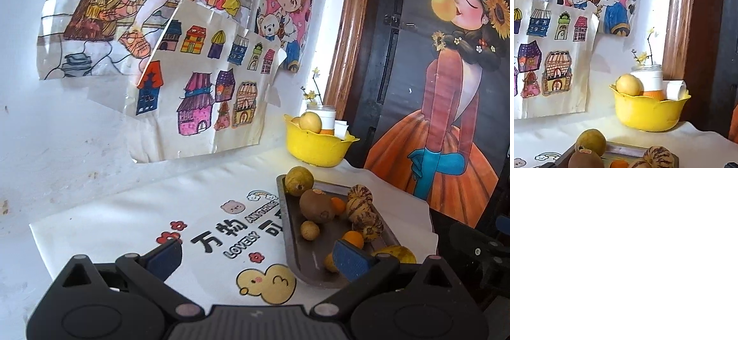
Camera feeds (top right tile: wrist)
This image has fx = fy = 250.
More than 100 millimeters wide: is that true of the yellow fruit seen at (629, 84)? Yes or no?

No.

Estimate the distance from the camera to the round green-yellow fruit seen at (591, 141). Reply in plain English.

That's 437 millimeters.

Determine the length of the yellow fruit seen at (629, 84). Reply in plain English.

Roughly 66 millimeters.

